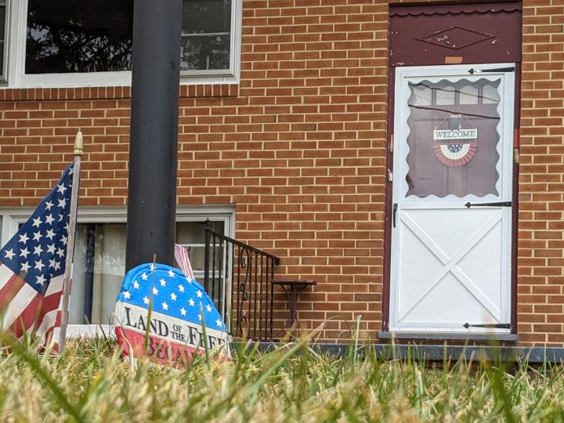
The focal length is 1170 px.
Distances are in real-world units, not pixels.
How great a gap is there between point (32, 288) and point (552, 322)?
4265 millimetres

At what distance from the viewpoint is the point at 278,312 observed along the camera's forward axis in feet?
29.0

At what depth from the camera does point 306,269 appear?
8.86m

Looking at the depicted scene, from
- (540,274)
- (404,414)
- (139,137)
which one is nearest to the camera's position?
(404,414)

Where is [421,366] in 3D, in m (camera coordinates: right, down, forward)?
(0.44, 0.48, 3.65)

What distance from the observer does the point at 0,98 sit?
31.4 feet

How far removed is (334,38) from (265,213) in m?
1.47

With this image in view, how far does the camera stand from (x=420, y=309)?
8.78m

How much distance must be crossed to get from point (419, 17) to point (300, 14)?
3.06ft

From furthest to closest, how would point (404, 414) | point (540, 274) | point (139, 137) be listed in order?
point (540, 274), point (139, 137), point (404, 414)

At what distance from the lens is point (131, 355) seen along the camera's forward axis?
126 inches

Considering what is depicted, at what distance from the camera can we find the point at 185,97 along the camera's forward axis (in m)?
9.24

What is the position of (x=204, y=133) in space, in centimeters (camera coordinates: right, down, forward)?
(-61, -61, 920)

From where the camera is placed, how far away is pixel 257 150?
908cm

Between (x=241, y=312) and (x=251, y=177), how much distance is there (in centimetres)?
120

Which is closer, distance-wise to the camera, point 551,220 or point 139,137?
point 139,137

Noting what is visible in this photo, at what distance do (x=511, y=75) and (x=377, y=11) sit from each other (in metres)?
1.14

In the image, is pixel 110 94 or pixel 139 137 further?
pixel 110 94

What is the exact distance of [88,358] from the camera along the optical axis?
13.2ft

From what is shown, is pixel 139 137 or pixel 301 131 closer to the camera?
pixel 139 137

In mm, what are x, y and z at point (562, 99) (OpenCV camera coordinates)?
(2076, -827, 8643)

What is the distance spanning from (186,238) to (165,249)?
14.3 feet

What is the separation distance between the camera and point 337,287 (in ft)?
28.8
